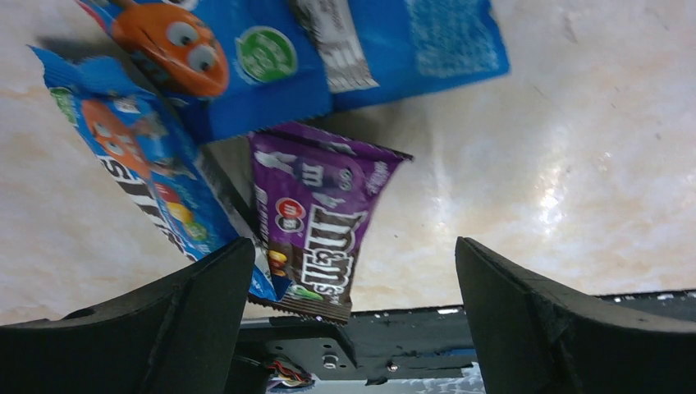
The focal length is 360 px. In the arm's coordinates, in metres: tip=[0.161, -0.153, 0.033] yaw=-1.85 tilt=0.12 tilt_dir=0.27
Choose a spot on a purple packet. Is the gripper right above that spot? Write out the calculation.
Purple packet: at (320, 222)
Spot straight below the gripper: (354, 233)
Error right in the image ≈ -0.014 m
Error up in the image ≈ 0.008 m
Image right, in the arm's axes = (cos(yaw), sin(yaw)) = (cos(-1.85), sin(-1.85)) = (-0.276, -0.961)
Image up, in the arm's axes = (-sin(yaw), cos(yaw)) = (0.961, -0.276)
Move = error right × image right + error up × image up = -0.014 × (-0.276, -0.961) + 0.008 × (0.961, -0.276) = (0.012, 0.011) m
New position = tip + move = (0.161, -0.153) + (0.012, 0.011) = (0.173, -0.142) m
Length of the move = √(0.012² + 0.011²) = 0.016 m
Lined up (within 0.02 m)? 0.016 < 0.02, so yes
